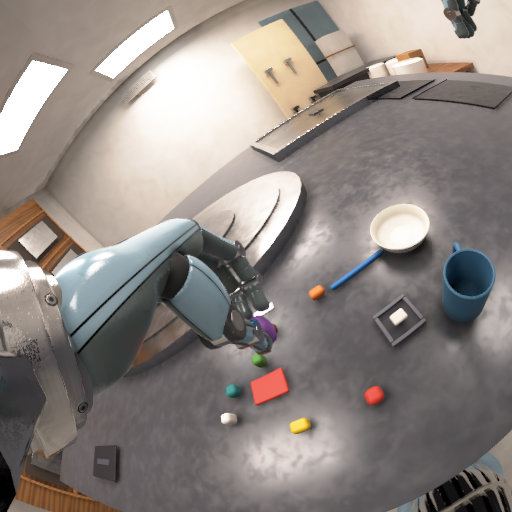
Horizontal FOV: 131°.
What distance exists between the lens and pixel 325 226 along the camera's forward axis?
60.6 cm

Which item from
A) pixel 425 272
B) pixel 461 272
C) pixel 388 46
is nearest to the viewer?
pixel 461 272

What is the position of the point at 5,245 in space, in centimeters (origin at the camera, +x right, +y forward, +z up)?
(-282.7, 136.8, 11.9)

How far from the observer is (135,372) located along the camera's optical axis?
66.8 centimetres

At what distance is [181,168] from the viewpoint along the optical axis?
10.912 feet

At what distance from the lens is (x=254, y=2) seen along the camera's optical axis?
1.911 m

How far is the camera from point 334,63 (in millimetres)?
2439

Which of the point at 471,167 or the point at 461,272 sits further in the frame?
the point at 471,167

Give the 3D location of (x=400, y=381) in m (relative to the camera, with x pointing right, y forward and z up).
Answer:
(0.221, 0.254, -0.192)

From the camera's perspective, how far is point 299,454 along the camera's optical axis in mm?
259

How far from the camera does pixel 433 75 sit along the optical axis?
87.5 centimetres

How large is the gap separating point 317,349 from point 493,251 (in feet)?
1.315

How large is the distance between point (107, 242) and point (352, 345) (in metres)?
4.545

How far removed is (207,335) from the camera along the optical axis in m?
0.117

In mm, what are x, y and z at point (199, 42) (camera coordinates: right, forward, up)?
(-866, 2235, 3271)

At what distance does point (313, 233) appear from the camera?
61.8 centimetres

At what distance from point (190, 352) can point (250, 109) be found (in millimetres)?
3557

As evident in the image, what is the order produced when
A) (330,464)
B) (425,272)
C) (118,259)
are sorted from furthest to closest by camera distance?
(425,272)
(330,464)
(118,259)

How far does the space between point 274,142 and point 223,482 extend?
1.746m

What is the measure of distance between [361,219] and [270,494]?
637mm

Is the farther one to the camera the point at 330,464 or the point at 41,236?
the point at 41,236

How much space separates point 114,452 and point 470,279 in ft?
3.430

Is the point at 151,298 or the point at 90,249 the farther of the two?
the point at 90,249
